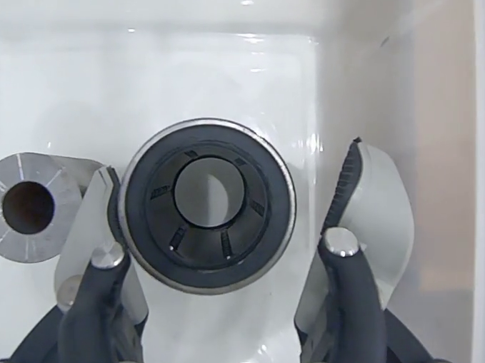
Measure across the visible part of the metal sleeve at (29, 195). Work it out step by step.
Physical span ≈ 3.8 cm
Edge pixels: (1, 256), (49, 155)
Span in the image = √((49 - 1)² + (256 - 155)²) = 112 px
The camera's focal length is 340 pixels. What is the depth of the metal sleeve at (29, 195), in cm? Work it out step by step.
Distance from the camera = focal length × physical span / span in the image = 340 × 3.8 / 112 = 11.5 cm
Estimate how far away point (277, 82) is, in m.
0.168
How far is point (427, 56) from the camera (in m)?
0.094
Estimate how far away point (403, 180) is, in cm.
10.3
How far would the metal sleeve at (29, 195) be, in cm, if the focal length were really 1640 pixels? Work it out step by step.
Distance from the camera = focal length × physical span / span in the image = 1640 × 3.8 / 112 = 55.6 cm
